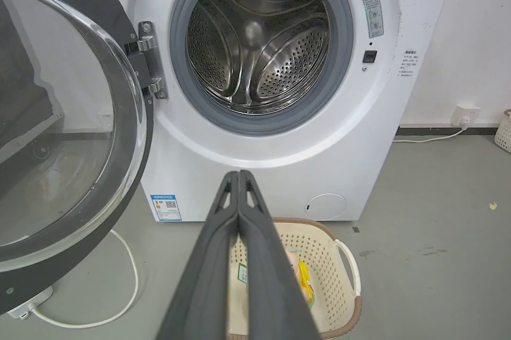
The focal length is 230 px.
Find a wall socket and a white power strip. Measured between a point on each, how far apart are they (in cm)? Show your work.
Wall socket: pixel (466, 112), depth ≈ 99.8 cm
White power strip: pixel (22, 315), depth ≈ 51.1 cm
Difference in the image plane ≈ 164.4 cm
Depth difference = 99.8 - 51.1 = 48.7 cm
Distance = √(difference in the image plane² + depth difference²) = √(164.4² + 48.7²) = 171.5 cm
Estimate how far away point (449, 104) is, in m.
1.02
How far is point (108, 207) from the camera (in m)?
0.30
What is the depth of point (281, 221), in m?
0.54
